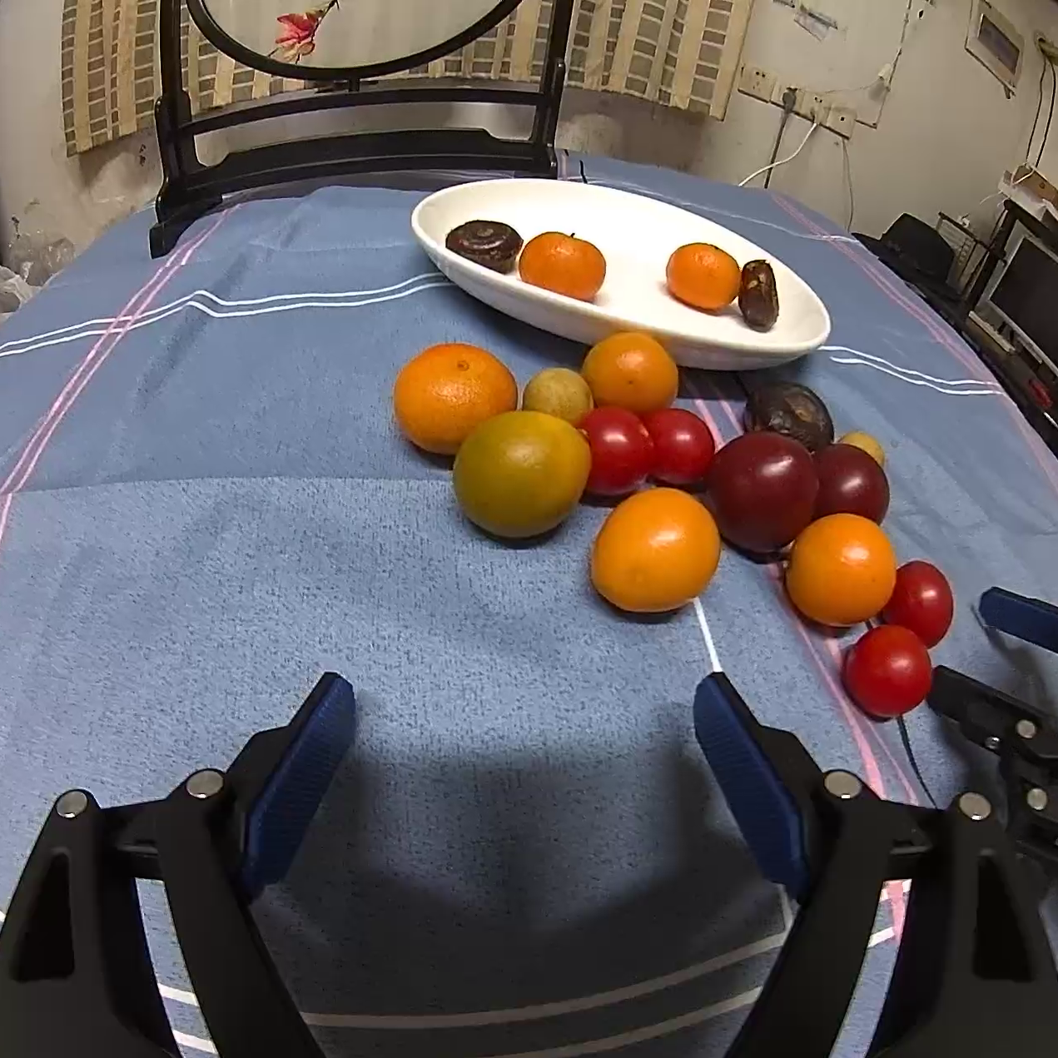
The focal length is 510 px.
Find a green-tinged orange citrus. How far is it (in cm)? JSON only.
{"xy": [522, 472], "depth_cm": 13.9}
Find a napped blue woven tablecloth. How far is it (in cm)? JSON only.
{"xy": [198, 541], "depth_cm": 14.4}
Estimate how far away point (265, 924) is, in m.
0.085
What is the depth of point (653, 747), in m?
0.125
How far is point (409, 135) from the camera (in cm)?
33.1
